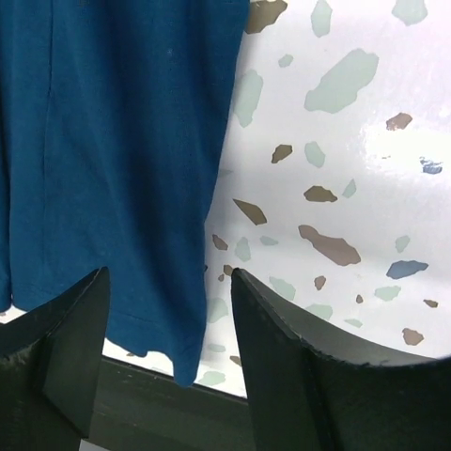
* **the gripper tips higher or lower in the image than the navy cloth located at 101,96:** Lower
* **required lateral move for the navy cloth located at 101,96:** Left
